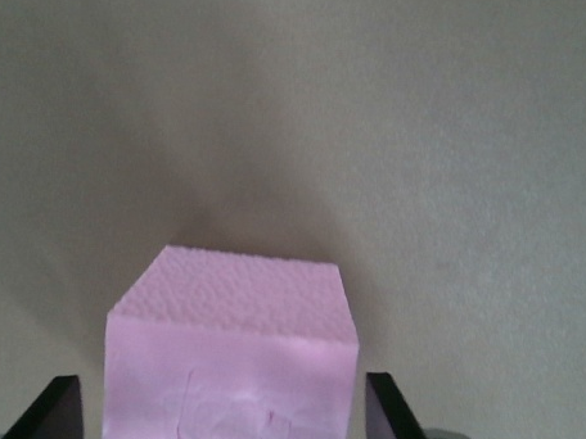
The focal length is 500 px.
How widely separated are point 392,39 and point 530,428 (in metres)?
0.147

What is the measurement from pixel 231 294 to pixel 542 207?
0.358 feet

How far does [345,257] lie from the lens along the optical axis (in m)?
0.174

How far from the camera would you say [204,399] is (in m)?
0.116

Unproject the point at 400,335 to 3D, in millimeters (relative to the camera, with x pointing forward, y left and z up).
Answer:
(181, -38, -41)

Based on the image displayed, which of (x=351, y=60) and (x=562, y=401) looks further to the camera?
(x=562, y=401)

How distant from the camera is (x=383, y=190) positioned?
0.555ft

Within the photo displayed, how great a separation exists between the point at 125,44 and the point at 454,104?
0.109 meters

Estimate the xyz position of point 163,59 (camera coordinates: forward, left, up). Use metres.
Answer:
(0.159, 0.042, 0.053)

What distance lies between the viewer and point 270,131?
0.164 meters

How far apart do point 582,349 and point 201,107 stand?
0.515ft

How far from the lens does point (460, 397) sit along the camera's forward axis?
186 mm

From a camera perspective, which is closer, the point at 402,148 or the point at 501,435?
the point at 402,148

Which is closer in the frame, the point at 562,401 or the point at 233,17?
the point at 233,17

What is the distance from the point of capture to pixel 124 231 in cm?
17.0

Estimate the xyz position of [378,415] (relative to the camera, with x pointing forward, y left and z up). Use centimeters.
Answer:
(13.6, -2.3, -5.2)

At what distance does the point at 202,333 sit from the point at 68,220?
8.4 cm

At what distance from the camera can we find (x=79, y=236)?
170 mm

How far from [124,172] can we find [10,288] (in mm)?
61

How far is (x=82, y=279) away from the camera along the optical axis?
0.174 m

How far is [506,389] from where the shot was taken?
185mm
